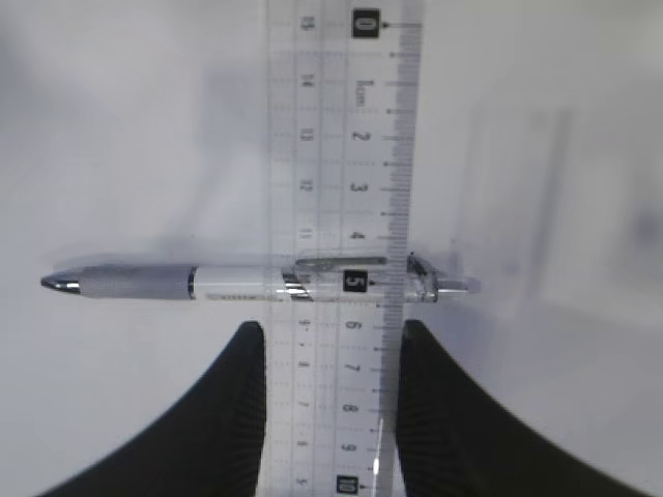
The spot at (474, 168) lies at roughly 17.5 cm from the camera.
In this image, the depth of the spot at (448, 122) is roughly 17.4 cm.
The distance of the spot at (476, 121) from the spot at (179, 266) is about 11.4 cm.
As the crow flies, the spot at (448, 122) to the spot at (363, 478) is 11.4 cm.
Checking the spot at (363, 478) against the spot at (476, 121), the one with less depth is the spot at (363, 478).
From the viewpoint of this photo, the spot at (606, 401) is 18.3 cm away.
The spot at (578, 322) lies at roughly 18.0 cm from the camera.
